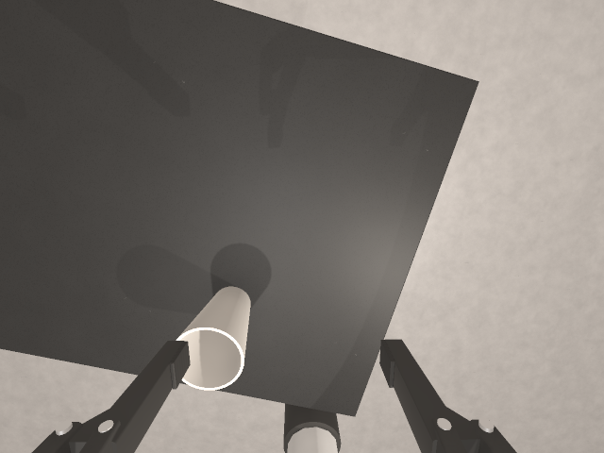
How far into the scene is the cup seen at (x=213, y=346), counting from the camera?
Roughly 33.9 cm.
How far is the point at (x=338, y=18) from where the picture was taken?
Roughly 97.0 cm.
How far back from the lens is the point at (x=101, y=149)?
Roughly 33.7 cm.
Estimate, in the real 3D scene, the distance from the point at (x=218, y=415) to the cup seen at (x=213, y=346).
Roughly 131.8 cm.
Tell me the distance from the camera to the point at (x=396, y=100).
Roughly 33.2 cm.
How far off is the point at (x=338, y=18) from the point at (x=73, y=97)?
Roughly 95.5 cm.
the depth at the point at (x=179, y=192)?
Roughly 35.1 cm.
